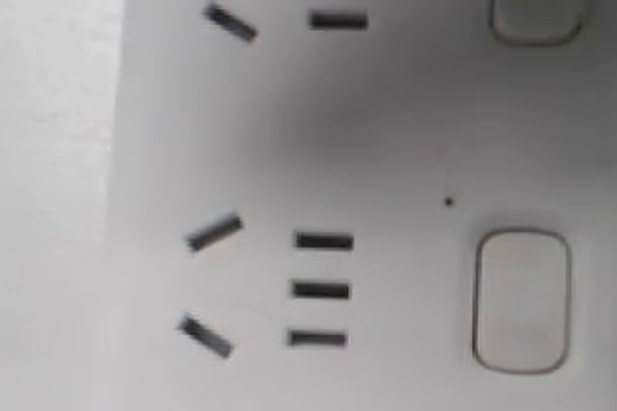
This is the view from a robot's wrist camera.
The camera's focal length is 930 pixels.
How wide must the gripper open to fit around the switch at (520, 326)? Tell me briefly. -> Around 1.1 centimetres, I'd say.
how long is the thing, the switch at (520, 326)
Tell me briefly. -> My estimate is 1.8 centimetres.
